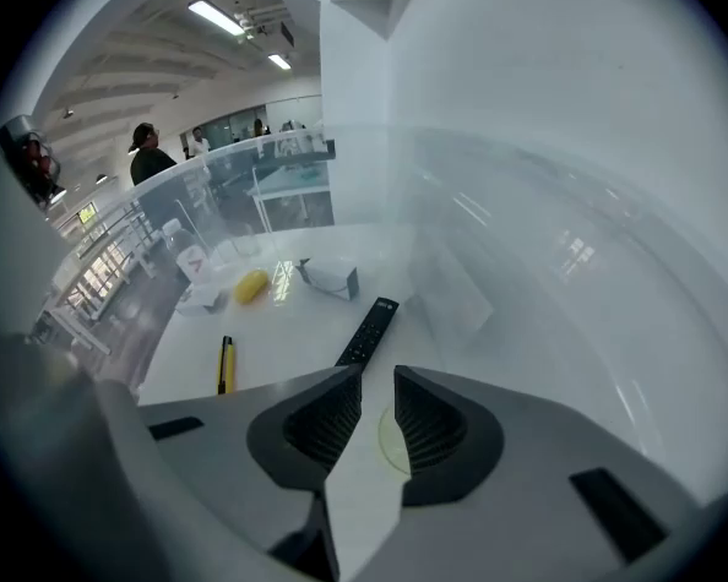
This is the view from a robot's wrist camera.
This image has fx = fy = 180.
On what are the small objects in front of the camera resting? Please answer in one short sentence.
The small objects are resting on a white surface.
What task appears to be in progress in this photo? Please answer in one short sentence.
A gripper with open jaws appears to be positioned to pick up or move objects on a table.
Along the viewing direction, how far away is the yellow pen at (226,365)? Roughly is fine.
Roughly 26 cm.
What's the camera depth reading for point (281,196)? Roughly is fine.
Roughly 36 cm.
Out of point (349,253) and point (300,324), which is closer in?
Point (300,324).
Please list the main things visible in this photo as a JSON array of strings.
["black remote control", "yellow rounded object", "yellow and black pen-like object", "clear bottle", "white boxes", "white table", "transparent barrier", "gripper jaws", "people in the background", "ceiling lights"]
